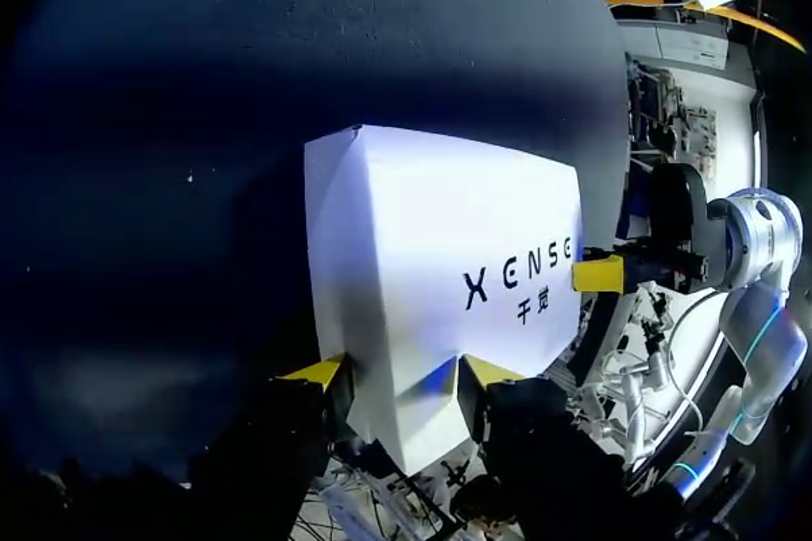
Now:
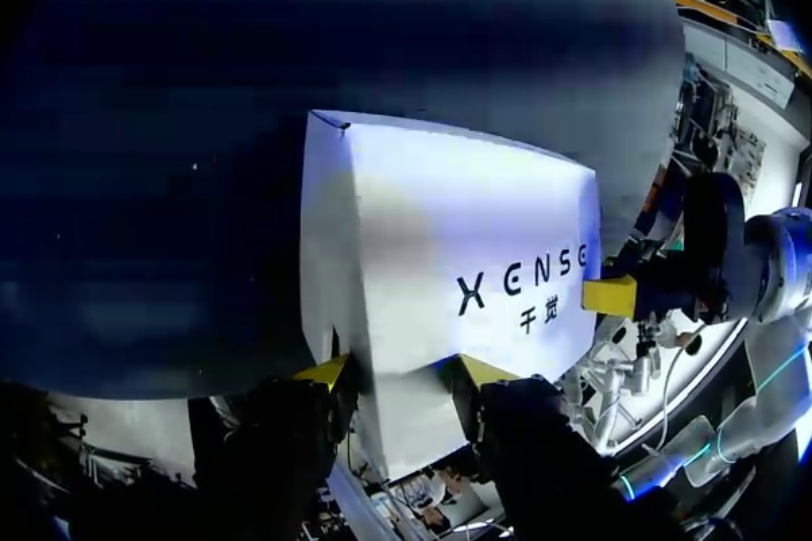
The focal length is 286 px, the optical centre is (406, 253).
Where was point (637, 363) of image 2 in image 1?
[651, 360]
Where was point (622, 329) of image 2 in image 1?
[624, 337]
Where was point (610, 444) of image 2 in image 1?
[646, 443]
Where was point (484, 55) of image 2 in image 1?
[459, 71]
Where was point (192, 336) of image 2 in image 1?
[192, 405]
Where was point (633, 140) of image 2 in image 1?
[596, 141]
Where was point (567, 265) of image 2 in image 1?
moved
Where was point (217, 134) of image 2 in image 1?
[213, 151]
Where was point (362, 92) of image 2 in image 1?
[357, 108]
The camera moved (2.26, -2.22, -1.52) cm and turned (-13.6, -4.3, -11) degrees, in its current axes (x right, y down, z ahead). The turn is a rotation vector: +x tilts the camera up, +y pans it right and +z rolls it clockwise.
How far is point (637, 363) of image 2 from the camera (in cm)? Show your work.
Same point in image 1: (651, 360)
Lens distortion: too large to triangulate
Depth ≈ 96.9 cm
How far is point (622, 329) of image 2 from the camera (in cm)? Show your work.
Same point in image 1: (624, 337)
Lens distortion: too large to triangulate
Depth ≈ 315.4 cm
